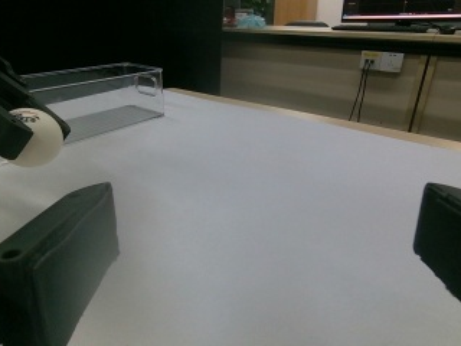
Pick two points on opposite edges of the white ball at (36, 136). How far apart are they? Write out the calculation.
True span ≈ 3.6 cm
Edge pixels: (36, 110), (36, 165)
Span in pixels = 165 - 110 = 55 px
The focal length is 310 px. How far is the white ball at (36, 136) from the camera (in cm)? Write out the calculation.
Distance = focal length × true span / span in pixels = 310 × 3.6 / 55 = 20.3 cm
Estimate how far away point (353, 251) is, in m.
0.220
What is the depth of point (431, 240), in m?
0.087
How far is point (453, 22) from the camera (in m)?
1.492
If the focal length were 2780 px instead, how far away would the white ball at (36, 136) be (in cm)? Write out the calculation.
Distance = focal length × true span / span in pixels = 2780 × 3.6 / 55 = 182.0 cm
